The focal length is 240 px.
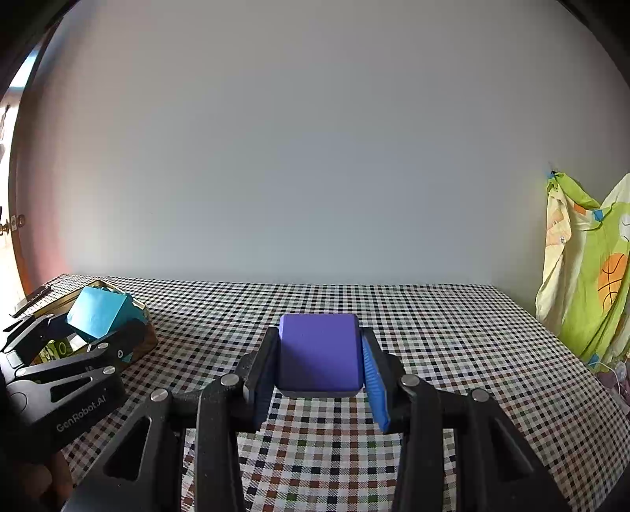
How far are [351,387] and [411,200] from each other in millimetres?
340

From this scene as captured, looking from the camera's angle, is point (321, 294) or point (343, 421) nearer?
point (343, 421)

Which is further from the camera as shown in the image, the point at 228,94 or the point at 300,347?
the point at 228,94

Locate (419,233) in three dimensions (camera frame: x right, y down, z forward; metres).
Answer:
(0.171, -0.062, 0.378)

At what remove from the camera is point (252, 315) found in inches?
12.19

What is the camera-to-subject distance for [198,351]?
0.232 meters

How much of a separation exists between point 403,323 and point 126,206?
54.4 centimetres

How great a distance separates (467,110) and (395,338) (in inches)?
15.49

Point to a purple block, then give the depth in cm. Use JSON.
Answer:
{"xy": [319, 352], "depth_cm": 10.0}

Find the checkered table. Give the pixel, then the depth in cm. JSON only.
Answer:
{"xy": [394, 307], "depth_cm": 33.4}

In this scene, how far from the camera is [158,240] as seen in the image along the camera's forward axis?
391 mm

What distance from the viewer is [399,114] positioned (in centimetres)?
30.5

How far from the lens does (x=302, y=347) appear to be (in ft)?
0.333

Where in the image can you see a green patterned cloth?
(587, 275)

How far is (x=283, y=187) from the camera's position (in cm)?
35.2

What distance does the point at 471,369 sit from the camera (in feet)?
0.663

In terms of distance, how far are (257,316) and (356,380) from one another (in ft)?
0.770

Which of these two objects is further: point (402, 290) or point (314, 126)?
point (402, 290)

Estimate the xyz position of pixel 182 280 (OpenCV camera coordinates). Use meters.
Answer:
(-0.262, 0.018, 0.415)

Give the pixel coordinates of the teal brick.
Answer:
(99,311)

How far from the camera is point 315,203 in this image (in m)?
0.361
